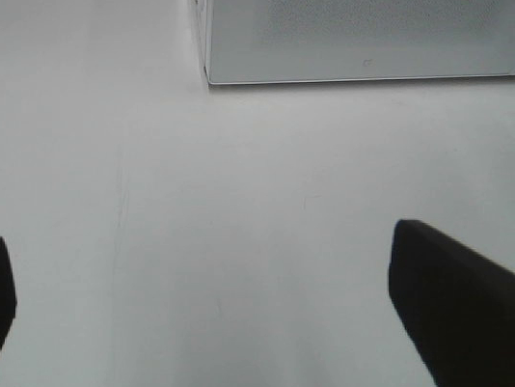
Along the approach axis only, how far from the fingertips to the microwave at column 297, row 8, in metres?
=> 0.386 m.
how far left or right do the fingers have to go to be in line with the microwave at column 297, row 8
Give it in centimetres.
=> 9.7 cm to the right.
